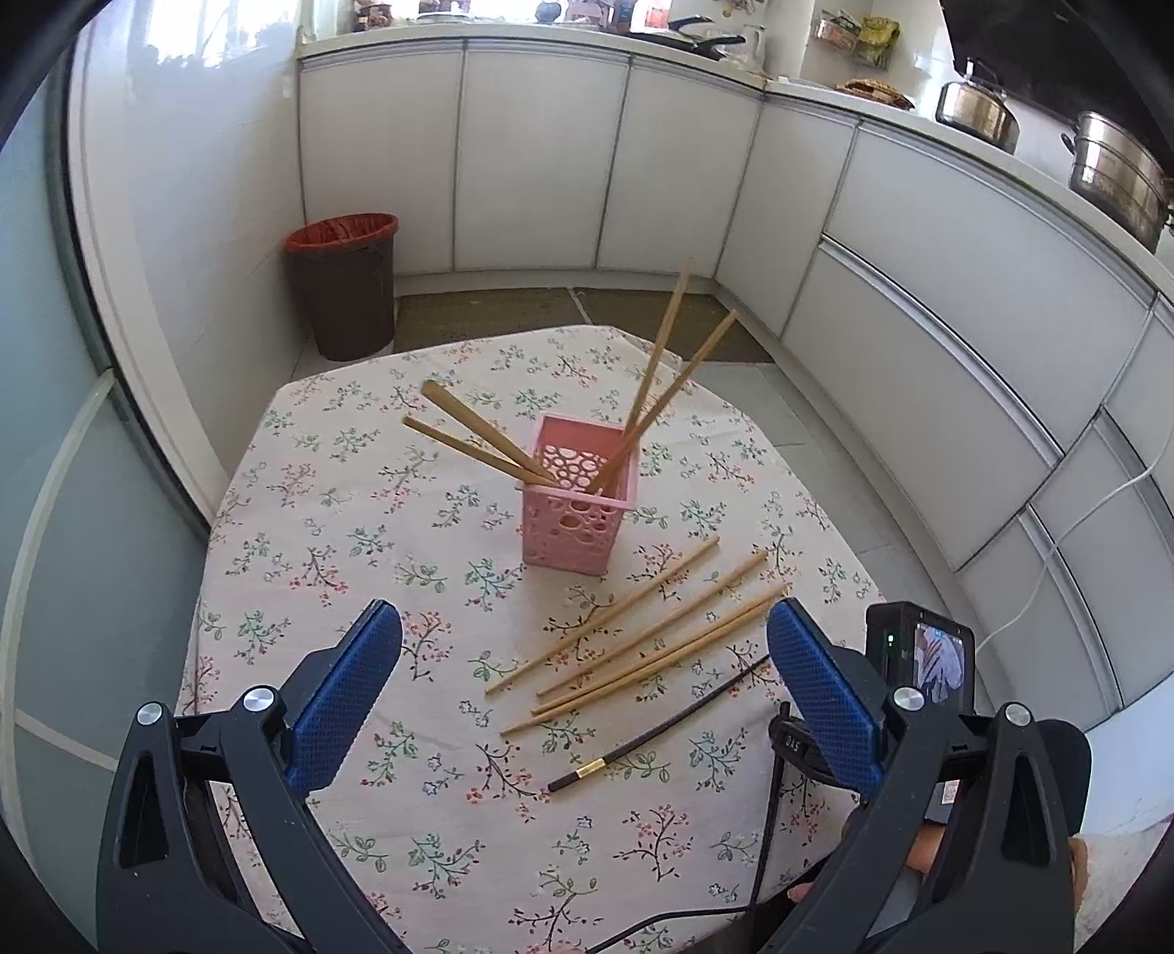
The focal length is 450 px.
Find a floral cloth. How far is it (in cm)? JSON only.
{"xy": [344, 508], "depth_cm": 36.9}
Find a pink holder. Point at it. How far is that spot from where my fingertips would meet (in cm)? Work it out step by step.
Where the fingertips would meet: pixel (586, 598), depth ≈ 13.1 cm
Pink holder: pixel (569, 528), depth ≈ 31.6 cm
Forward = object depth - fingertip depth = 31.6 - 13.1 = 18.5 cm
Right of the fingertips ≈ -1.3 cm
Down from the fingertips ≈ -0.1 cm
Distance = √(forward² + right² + down²) = √(18.5² + (-1.3)² + (-0.1)²) = 18.5 cm
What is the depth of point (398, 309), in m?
1.09
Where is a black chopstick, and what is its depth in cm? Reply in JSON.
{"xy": [646, 737], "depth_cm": 27.5}
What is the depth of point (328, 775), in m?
0.07
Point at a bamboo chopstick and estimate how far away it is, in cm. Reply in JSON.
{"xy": [646, 588], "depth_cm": 35.4}
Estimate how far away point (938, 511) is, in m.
0.68
